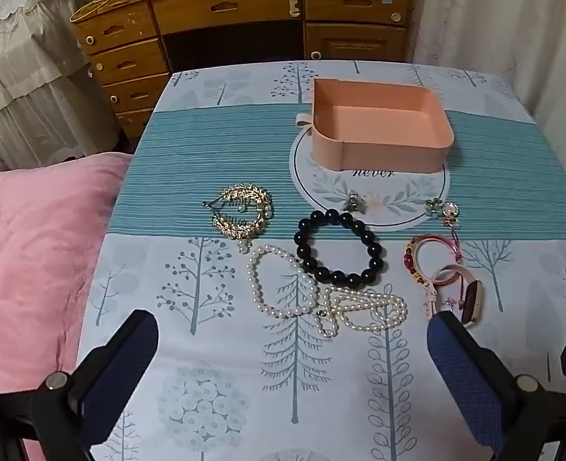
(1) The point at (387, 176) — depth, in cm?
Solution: I'd estimate 36.7 centimeters.
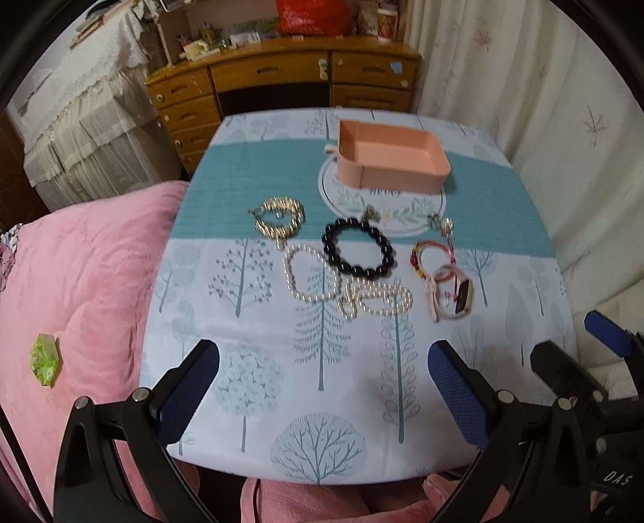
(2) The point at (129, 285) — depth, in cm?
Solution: I'd estimate 45.2 centimeters.
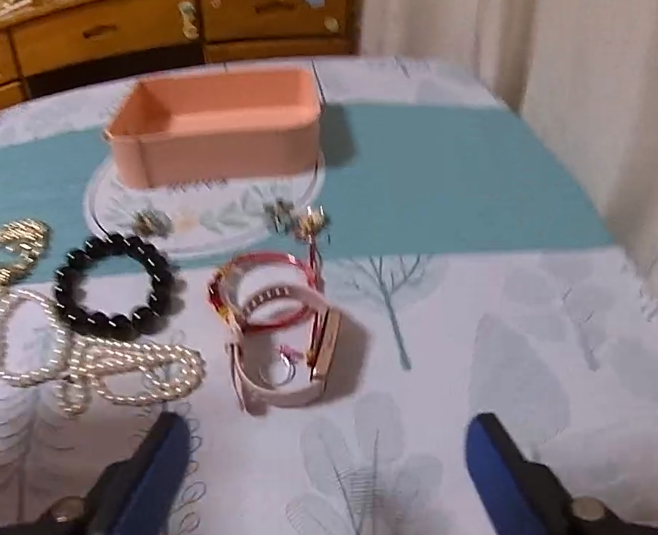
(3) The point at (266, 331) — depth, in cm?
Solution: I'd estimate 25.0 centimeters.
